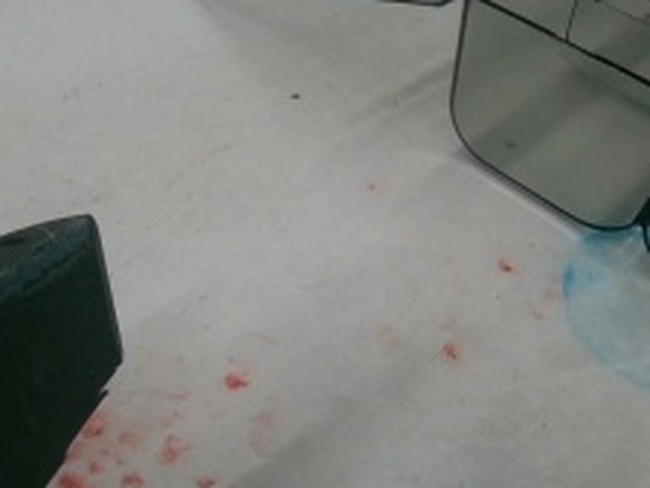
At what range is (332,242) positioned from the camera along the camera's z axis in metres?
0.156

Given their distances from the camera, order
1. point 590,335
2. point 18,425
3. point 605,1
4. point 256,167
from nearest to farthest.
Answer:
point 18,425, point 590,335, point 256,167, point 605,1

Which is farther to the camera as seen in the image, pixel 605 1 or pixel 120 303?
pixel 605 1

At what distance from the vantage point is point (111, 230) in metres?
0.158

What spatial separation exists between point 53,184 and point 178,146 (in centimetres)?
3.2

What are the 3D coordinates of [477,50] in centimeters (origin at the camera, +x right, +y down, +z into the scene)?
(3.8, -4.7, 15.4)

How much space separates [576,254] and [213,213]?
9.2cm

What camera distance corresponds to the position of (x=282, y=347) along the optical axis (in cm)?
13.6

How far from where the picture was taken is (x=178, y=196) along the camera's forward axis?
0.545ft

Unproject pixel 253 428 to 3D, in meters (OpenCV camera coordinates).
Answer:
(-0.014, 0.036, 0.124)

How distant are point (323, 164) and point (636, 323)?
9.1 centimetres

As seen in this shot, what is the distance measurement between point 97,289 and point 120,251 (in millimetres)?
81

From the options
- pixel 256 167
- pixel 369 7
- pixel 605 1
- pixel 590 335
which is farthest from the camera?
pixel 369 7

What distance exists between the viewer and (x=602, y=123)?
5.46 inches

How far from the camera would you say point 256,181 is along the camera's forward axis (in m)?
0.170

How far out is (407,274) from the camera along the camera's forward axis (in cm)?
15.0

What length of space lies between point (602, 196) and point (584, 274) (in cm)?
2.0

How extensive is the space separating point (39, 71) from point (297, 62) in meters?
0.077

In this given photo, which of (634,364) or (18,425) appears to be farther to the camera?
(634,364)

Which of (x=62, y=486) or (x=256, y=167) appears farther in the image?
(x=256, y=167)

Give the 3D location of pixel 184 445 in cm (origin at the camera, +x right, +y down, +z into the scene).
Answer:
(-2.6, 3.8, 12.2)

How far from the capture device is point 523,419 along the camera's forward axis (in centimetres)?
12.4

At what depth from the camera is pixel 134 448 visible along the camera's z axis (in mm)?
121
